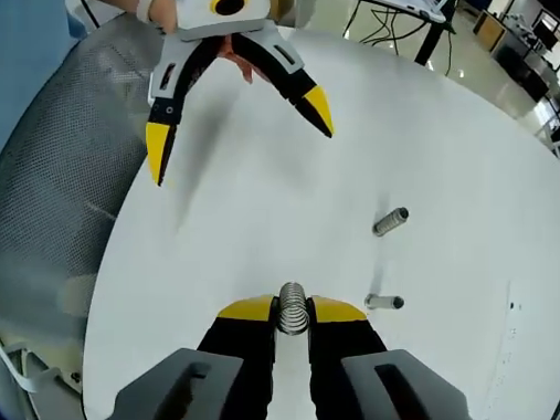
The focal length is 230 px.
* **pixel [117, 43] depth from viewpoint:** 7.6 inches
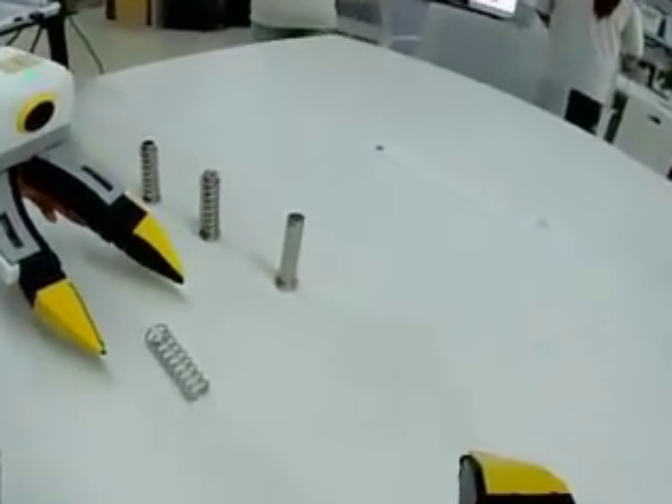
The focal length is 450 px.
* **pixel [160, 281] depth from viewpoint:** 12.0 inches
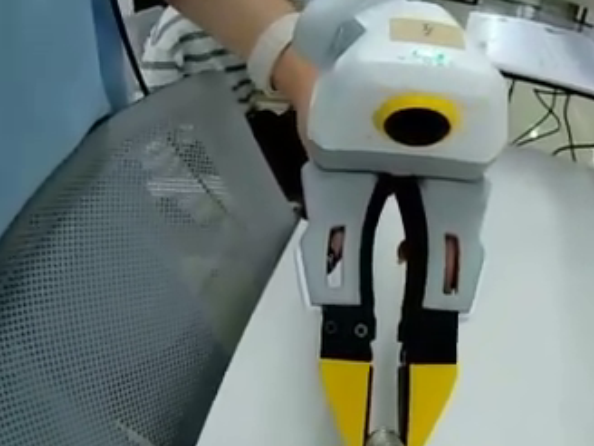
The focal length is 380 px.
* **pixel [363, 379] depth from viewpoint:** 5.8 inches
